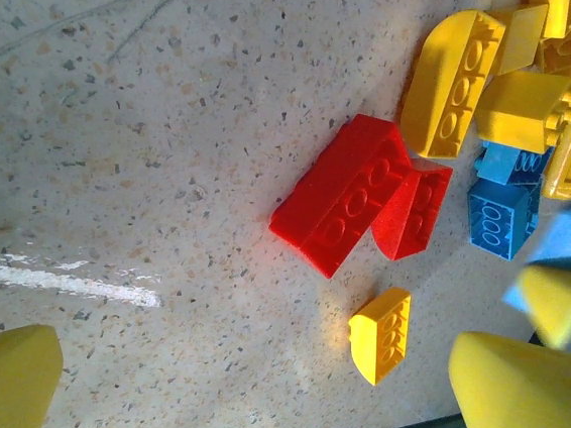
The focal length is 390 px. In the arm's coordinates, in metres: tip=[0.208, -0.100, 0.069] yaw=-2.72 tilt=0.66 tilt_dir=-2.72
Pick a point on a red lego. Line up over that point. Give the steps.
Red lego: pixel (334, 203)
Spot straight below the gripper: (146, 241)
Error right in the picture ≈ 0.066 m
Error up in the picture ≈ 0.005 m
Picture right, in the arm's axes = (cos(yaw), sin(yaw)) = (cos(-2.72), sin(-2.72)) = (-0.912, -0.409)
Picture up, in the arm's axes = (-sin(yaw), cos(yaw)) = (0.409, -0.912)
Move = error right × picture right + error up × picture up = 0.066 × (-0.912, -0.409) + 0.005 × (0.409, -0.912) = (-0.058, -0.032) m
New position = tip + move = (0.208, -0.100) + (-0.058, -0.032) = (0.150, -0.132) m
Distance to move = √((-0.058)² + (-0.032)²) = 0.066 m
Already lined up (within 0.02 m)? 0.066 ≥ 0.02, so no
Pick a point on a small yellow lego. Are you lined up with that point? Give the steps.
Small yellow lego: pixel (379, 327)
Spot straight below the gripper: (146, 241)
Error right in the picture ≈ 0.119 m
Error up in the picture ≈ -0.092 m
Picture right, in the arm's axes = (cos(yaw), sin(yaw)) = (cos(-2.72), sin(-2.72)) = (-0.912, -0.409)
Picture up, in the arm's axes = (-sin(yaw), cos(yaw)) = (0.409, -0.912)
Move = error right × picture right + error up × picture up = 0.119 × (-0.912, -0.409) + (-0.092) × (0.409, -0.912) = (-0.146, 0.035) m
New position = tip + move = (0.208, -0.100) + (-0.146, 0.035) = (0.062, -0.065) m
Distance to move = √((-0.146)² + 0.035²) = 0.150 m
Lined up (within 0.02 m)? 0.150 ≥ 0.02, so no
